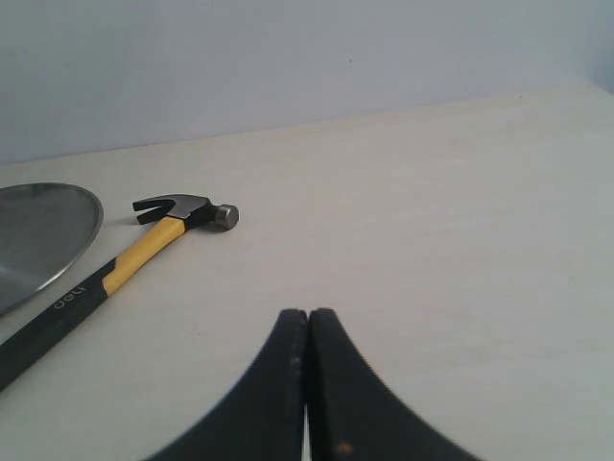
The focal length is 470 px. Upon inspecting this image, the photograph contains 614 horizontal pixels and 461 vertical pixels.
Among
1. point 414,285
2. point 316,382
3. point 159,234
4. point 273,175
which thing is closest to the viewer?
point 316,382

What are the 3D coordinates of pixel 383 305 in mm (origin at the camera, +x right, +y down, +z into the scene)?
(61, 74, 369)

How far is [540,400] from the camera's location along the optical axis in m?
0.292

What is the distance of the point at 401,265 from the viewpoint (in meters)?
0.405

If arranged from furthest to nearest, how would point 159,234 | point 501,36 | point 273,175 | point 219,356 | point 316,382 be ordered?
point 501,36 > point 273,175 > point 159,234 > point 219,356 > point 316,382

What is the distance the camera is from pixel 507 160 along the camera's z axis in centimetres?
52.5

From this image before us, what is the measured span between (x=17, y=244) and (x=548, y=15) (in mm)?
677

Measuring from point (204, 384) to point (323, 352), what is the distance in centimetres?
26.2

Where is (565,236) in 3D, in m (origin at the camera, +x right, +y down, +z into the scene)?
(0.224, 0.022, 0.412)

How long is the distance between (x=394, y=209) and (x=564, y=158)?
0.203 meters

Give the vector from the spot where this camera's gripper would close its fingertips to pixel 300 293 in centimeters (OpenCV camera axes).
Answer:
(-0.6, 3.4, 27.0)

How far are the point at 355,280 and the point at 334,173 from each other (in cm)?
18.3

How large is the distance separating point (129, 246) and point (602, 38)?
2.134 feet

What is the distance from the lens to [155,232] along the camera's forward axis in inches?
17.68

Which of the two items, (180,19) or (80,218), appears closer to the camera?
(80,218)

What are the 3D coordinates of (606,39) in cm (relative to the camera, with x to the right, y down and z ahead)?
(40.3, -22.9, 63.7)

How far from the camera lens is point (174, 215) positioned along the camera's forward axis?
469 mm

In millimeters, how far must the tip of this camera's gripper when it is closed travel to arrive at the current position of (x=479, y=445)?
208

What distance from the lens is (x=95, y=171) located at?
2.008ft

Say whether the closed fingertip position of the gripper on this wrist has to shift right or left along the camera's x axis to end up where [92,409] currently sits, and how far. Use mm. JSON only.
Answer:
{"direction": "left", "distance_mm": 145}

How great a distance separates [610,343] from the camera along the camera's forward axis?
32.0 cm

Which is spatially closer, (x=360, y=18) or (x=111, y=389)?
(x=111, y=389)

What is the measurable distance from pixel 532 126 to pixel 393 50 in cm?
20.1

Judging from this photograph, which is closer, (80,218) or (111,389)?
(111,389)

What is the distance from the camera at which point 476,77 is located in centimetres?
65.7

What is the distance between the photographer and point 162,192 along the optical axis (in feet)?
1.811

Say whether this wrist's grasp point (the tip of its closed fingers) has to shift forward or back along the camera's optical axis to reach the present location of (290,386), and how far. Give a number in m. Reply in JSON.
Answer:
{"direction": "back", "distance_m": 0.039}
